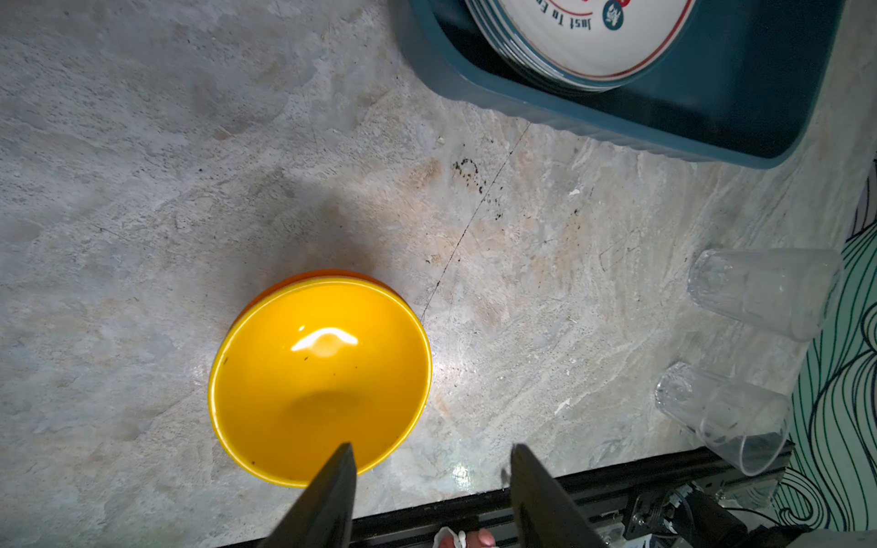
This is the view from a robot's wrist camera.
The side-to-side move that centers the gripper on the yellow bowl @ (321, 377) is 2.9 in to the left.
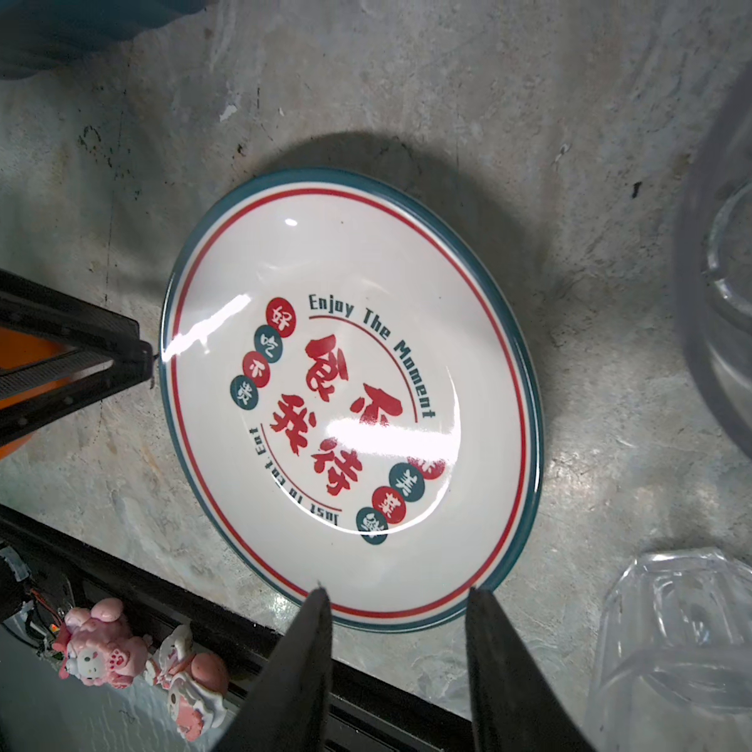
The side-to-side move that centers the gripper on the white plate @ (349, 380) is 0.8 in to the left.
